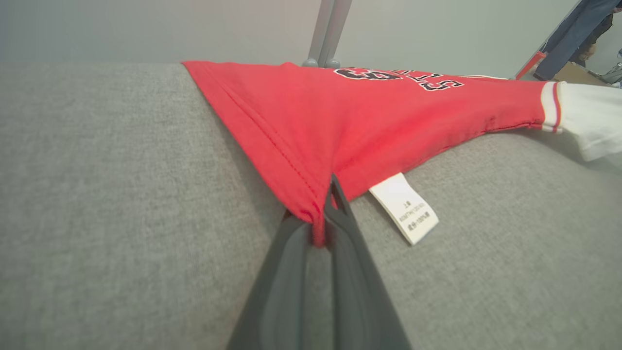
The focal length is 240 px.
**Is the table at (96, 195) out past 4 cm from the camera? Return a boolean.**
True

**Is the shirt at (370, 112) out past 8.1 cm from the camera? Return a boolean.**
True

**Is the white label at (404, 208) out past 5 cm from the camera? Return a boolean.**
True

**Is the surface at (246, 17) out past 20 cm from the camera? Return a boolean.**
True

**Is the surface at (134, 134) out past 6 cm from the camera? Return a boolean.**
True

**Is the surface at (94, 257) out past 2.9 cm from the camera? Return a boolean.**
True

